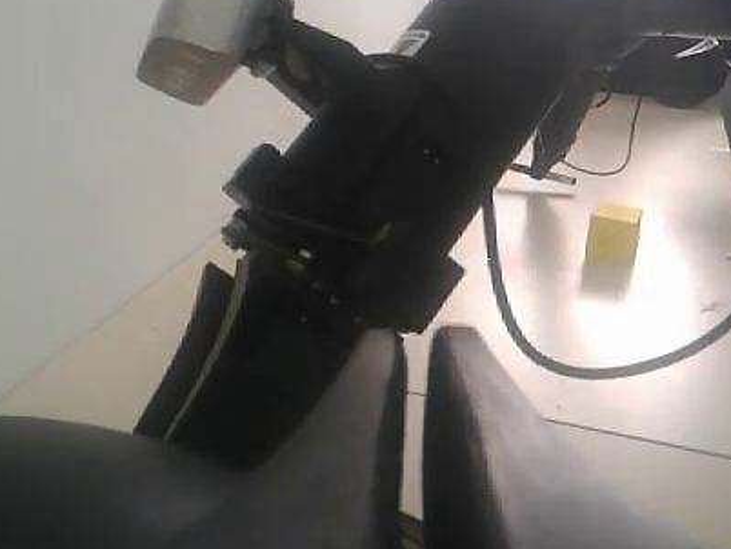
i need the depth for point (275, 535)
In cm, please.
7 cm.
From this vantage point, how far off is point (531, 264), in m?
1.10 m.
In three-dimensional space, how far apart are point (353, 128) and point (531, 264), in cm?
76 cm.
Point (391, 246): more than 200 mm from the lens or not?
Yes.
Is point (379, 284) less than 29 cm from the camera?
No.
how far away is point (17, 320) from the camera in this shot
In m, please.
0.81 m.
